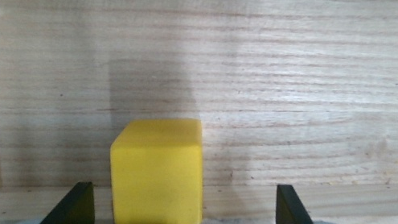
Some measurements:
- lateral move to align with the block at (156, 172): 0.6 inches left
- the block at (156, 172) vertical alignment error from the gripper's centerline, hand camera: 0.4 inches up
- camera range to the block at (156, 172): 6.5 inches
